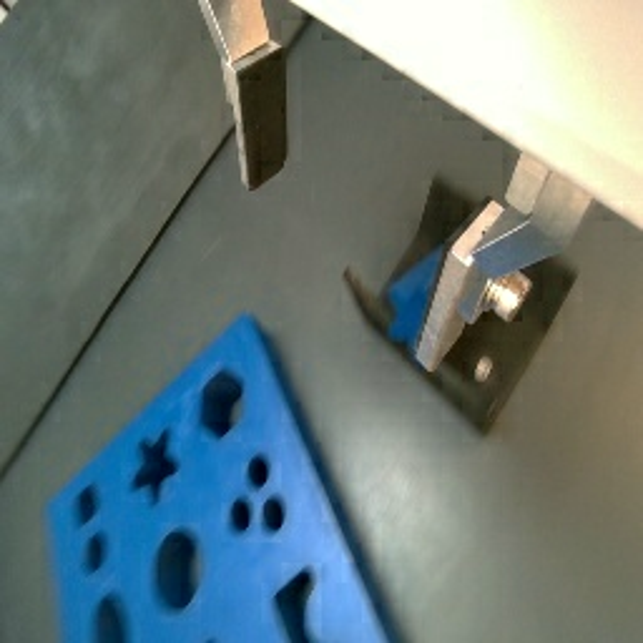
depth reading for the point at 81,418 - 429 millimetres.
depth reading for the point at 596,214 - 308 millimetres.
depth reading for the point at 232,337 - 330 millimetres.
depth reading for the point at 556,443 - 276 millimetres.
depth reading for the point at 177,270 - 440 millimetres.
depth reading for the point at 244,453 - 298 millimetres.
